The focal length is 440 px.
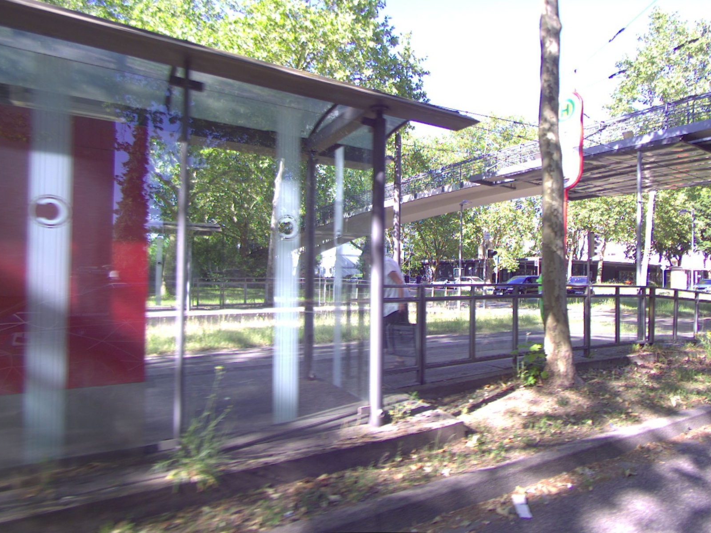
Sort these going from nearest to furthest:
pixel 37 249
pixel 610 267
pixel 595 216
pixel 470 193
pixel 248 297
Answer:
pixel 37 249 < pixel 248 297 < pixel 470 193 < pixel 595 216 < pixel 610 267

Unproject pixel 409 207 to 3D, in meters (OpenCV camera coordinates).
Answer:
(3.18, -3.30, 25.44)

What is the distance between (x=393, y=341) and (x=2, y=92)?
3.76 m

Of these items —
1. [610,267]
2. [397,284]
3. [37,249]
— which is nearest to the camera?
[37,249]

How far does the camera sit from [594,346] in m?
6.29

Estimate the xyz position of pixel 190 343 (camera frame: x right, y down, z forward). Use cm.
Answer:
(-304, 137, 834)

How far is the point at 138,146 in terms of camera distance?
2.77 m

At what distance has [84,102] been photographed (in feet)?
8.53

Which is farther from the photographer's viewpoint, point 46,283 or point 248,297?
point 248,297

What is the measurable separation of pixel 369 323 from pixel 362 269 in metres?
0.40

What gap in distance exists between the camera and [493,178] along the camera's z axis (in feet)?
61.1

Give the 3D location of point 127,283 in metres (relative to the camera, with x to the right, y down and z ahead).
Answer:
(-1.38, 0.10, 2.75)

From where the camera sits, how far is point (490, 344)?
20.7 feet

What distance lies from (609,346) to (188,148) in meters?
6.41

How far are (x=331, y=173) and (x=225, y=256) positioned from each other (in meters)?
34.8

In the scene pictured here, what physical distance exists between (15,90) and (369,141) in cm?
208

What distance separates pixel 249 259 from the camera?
38.4 meters

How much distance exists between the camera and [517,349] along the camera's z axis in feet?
16.9

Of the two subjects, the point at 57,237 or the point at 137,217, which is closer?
the point at 57,237

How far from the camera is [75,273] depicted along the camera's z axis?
2605mm

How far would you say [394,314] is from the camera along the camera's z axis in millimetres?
5143

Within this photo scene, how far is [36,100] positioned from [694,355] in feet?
27.0

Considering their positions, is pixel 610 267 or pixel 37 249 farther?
pixel 610 267
